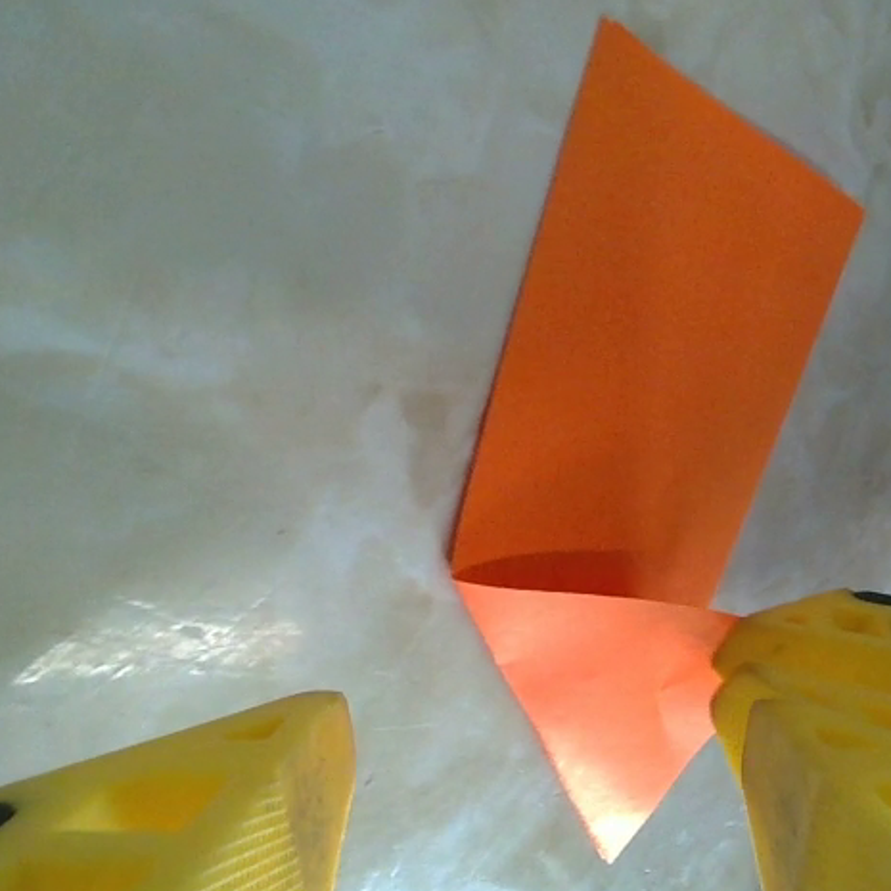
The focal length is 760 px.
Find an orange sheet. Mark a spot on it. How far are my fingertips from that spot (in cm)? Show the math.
Where the fingertips would meet: at (549, 733), depth ≈ 9.4 cm
Orange sheet: at (690, 251), depth ≈ 15.7 cm
Forward = object depth - fingertip depth = 15.7 - 9.4 = 6.3 cm
Right of the fingertips ≈ 3.0 cm
Down from the fingertips ≈ -7.7 cm
Straight-line distance = sqrt(forward^2 + right^2 + down^2) = sqrt(6.3^2 + 3.0^2 + (-7.7)^2) = 10.4 cm
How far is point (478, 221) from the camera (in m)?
0.119
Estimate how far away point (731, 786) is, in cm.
28.2
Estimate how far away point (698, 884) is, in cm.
29.5
